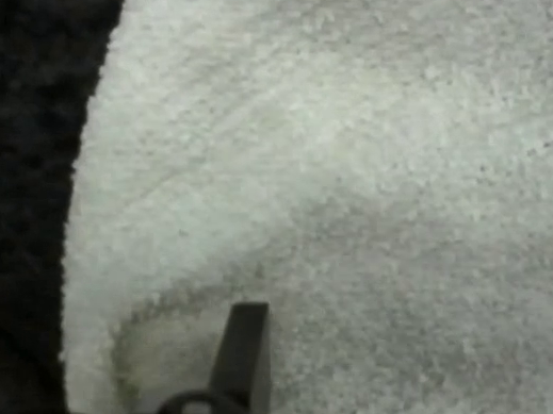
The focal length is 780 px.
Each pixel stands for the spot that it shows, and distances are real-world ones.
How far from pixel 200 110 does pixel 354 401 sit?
0.069 metres

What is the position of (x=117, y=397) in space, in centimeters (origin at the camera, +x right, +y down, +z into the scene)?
(-3.3, 4.0, 16.6)

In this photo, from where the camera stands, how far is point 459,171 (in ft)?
0.519

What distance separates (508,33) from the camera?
0.157m

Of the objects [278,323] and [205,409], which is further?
[278,323]

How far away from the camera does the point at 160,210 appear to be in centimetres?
16.3

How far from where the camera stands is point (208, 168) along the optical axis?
161mm

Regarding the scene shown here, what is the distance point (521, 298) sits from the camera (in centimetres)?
16.2

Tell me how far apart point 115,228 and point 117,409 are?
0.038 metres

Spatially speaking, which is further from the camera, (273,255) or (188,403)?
(273,255)

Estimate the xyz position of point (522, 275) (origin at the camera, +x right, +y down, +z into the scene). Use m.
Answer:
(0.052, 0.014, 0.161)

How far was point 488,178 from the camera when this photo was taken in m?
0.158

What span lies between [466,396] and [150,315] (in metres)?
0.069

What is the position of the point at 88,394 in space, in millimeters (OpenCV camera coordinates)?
(-39, 40, 167)

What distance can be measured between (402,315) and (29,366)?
83 mm

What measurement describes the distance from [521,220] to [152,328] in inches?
3.14

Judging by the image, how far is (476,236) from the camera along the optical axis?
16.0cm

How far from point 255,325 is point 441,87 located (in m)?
0.061

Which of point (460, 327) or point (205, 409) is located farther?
point (460, 327)

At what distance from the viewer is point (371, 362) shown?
0.163m

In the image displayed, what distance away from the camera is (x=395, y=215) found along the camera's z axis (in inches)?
6.28
